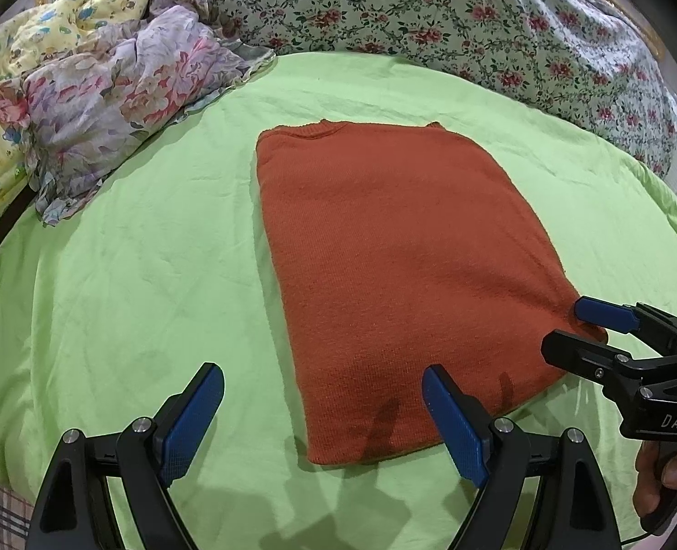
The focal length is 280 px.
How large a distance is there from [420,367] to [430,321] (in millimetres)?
27

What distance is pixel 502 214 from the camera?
0.20 m

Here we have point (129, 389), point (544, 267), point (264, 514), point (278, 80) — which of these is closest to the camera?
point (264, 514)

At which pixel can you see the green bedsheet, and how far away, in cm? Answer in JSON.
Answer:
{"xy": [122, 279], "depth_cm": 19.2}

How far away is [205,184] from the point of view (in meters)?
0.25

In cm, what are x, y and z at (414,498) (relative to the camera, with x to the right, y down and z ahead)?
(4.9, 13.2, 12.6)

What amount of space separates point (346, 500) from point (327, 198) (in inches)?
7.81

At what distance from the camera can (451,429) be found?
0.08 metres

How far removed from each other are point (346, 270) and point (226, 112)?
1.065 feet

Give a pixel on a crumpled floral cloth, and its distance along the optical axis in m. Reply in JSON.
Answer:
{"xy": [114, 100], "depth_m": 0.229}

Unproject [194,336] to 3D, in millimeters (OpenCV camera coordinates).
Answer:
(-99, 42, 173)

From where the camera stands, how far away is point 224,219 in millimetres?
230

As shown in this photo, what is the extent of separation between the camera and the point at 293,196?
199mm

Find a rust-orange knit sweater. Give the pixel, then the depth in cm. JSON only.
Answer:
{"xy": [396, 266], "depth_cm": 16.7}

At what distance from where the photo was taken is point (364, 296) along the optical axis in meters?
0.15

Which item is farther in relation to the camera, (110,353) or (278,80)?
(278,80)

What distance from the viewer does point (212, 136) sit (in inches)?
12.03

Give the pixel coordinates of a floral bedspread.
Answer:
[465,33]

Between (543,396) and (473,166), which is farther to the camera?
(473,166)

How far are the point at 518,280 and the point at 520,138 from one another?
0.33 m

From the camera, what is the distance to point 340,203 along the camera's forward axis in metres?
0.19
